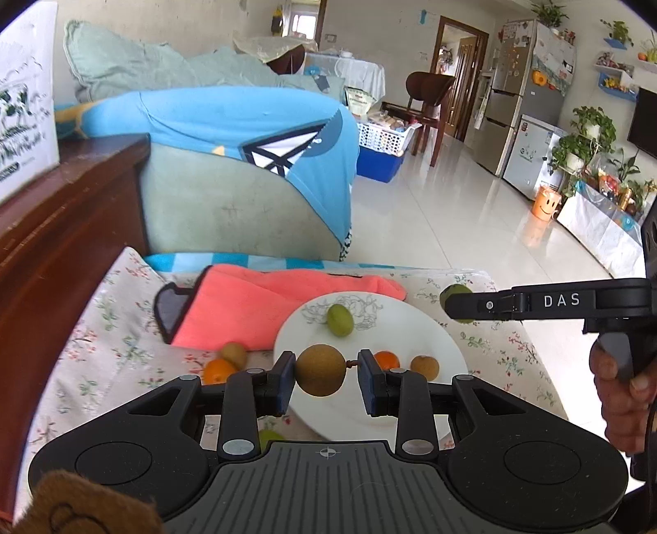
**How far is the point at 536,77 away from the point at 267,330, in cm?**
Around 330.6 cm

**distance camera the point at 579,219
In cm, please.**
Around 174.7 cm

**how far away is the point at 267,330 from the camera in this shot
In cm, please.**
Around 31.1 cm

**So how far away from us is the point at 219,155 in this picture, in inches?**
Around 14.3 in

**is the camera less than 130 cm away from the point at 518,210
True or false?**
False

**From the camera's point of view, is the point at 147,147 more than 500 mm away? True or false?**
False

